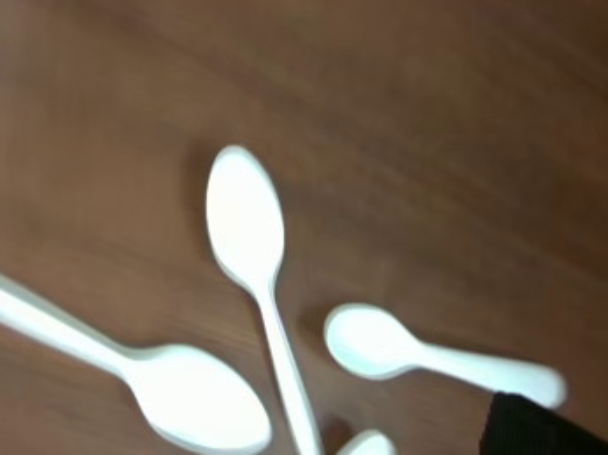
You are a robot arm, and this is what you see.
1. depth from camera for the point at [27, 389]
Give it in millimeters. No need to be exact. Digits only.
215
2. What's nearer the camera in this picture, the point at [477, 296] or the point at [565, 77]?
point at [477, 296]
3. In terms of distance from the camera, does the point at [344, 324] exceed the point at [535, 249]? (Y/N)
N
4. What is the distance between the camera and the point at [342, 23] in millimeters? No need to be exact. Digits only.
316
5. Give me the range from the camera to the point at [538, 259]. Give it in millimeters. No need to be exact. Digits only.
362
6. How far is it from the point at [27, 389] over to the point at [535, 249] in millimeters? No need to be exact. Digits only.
289
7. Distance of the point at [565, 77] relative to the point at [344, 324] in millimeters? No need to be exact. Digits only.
233
